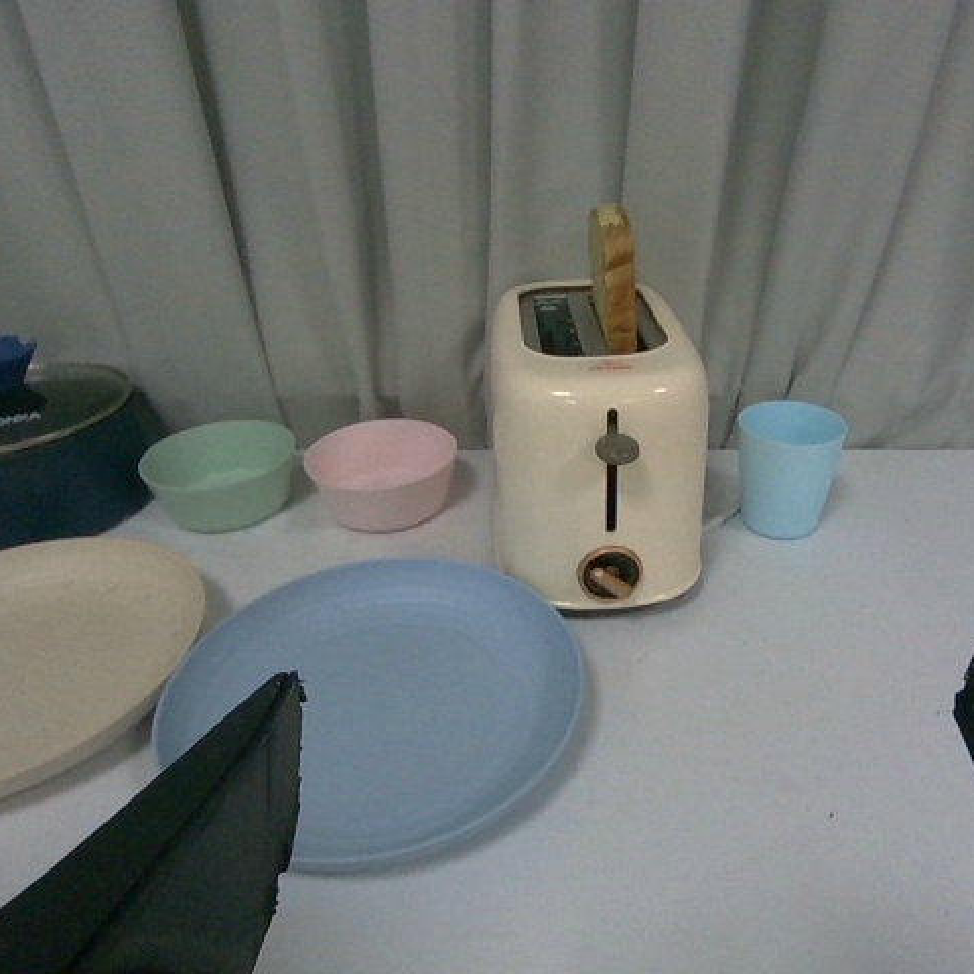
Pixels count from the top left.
To fit around the light blue cup located at (786, 461), the fingers should spread 6.4 centimetres.
Along its longest axis, the light blue cup located at (786, 461) measures 10.3 centimetres.
Taking depth into account, the beige plate located at (29, 654) and the light blue cup located at (786, 461) are 50.5 centimetres apart.
Judging by eye, the beige plate located at (29, 654) is 49.6 centimetres from the camera.
